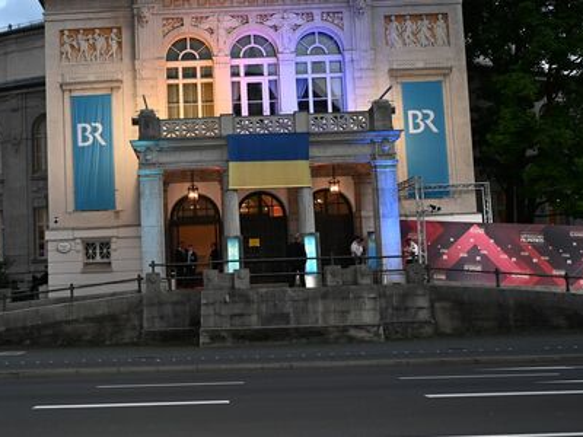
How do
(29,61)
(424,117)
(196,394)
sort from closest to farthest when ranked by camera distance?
(196,394), (424,117), (29,61)

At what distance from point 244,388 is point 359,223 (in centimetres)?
1952

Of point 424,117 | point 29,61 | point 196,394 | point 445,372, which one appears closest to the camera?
point 196,394

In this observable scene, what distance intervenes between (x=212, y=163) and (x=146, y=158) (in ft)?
7.27

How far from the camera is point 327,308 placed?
2370 centimetres

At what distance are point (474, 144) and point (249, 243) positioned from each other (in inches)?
434

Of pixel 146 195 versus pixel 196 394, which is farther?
pixel 146 195

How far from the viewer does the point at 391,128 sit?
1118 inches

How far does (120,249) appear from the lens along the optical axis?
102 ft

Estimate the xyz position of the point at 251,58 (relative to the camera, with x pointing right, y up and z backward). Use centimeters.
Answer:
(-155, 614, -3211)

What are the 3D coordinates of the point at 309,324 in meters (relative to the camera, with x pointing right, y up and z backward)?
(0.49, -2.96, -23.59)

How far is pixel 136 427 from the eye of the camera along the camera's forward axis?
369 inches

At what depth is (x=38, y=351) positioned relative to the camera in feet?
73.7

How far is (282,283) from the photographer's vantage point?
1202 inches

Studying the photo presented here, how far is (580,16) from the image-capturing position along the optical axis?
34.0 meters

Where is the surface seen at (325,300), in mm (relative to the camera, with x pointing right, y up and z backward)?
(935, -2314, -23709)

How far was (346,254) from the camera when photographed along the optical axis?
32625 millimetres

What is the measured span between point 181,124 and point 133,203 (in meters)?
4.92

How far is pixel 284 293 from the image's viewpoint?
23.7m

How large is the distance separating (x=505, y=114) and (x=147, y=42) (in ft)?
45.4

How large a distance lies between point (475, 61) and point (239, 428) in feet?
101

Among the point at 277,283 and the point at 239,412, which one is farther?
the point at 277,283

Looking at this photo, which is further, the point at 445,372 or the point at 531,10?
the point at 531,10
